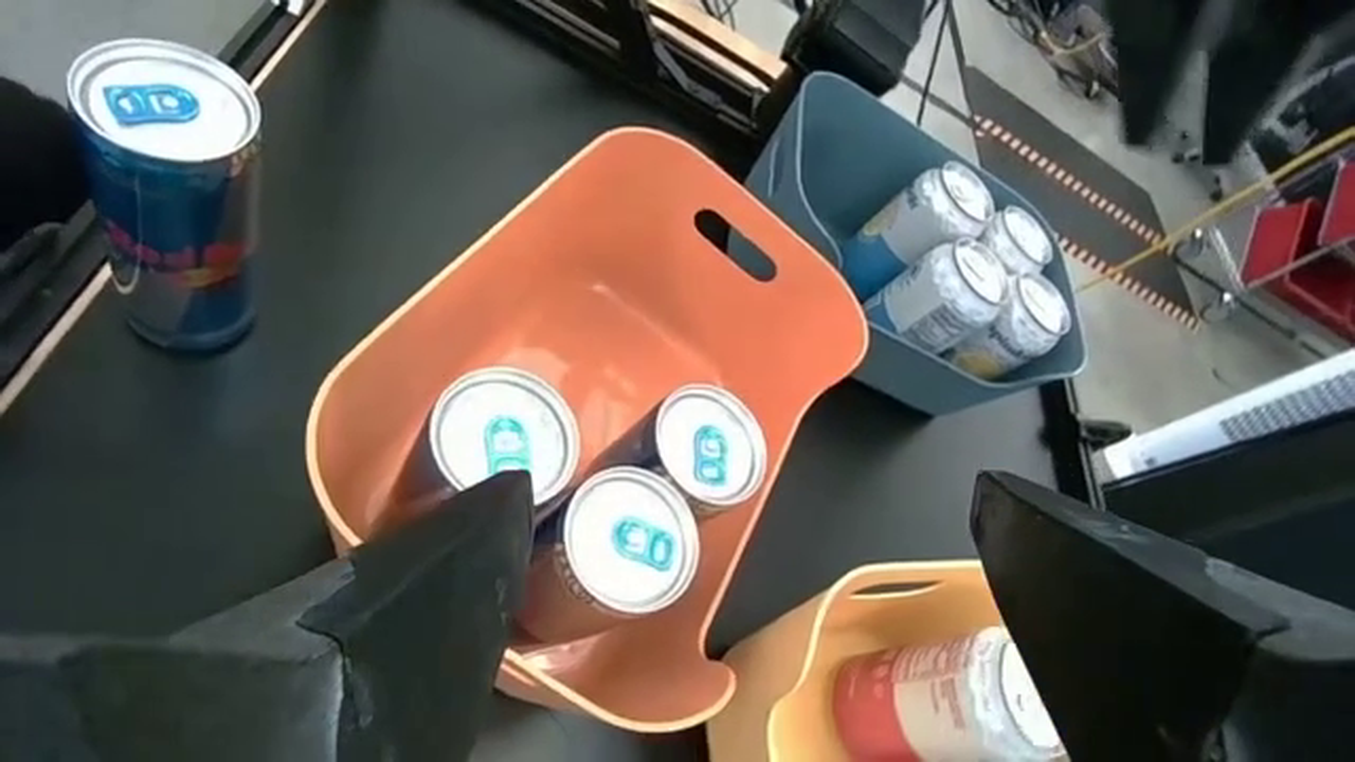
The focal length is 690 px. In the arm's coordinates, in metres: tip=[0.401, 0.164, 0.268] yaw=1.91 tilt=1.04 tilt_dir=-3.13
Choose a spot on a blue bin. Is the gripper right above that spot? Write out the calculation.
Blue bin: at (890, 363)
Where the gripper would land: (419, 721)
Gap right in the image ~ 0.266 m
Gap up in the image ~ 0.246 m
Image right, in the arm's axes = (cos(yaw), sin(yaw)) = (cos(1.91), sin(1.91)) = (-0.333, 0.943)
Image up, in the arm's axes = (-sin(yaw), cos(yaw)) = (-0.943, -0.333)
Move = gap right * image right + gap up * image up = 0.266 * (-0.333, 0.943) + 0.246 * (-0.943, -0.333) = (-0.321, 0.169) m
Target = tip + move = (0.401, 0.164) + (-0.321, 0.169) = (0.080, 0.333) m
Distance to move = sqrt((-0.321)**2 + 0.169**2) = 0.363 m
Lined up (within 0.02 m)? 0.363 >= 0.02, so no
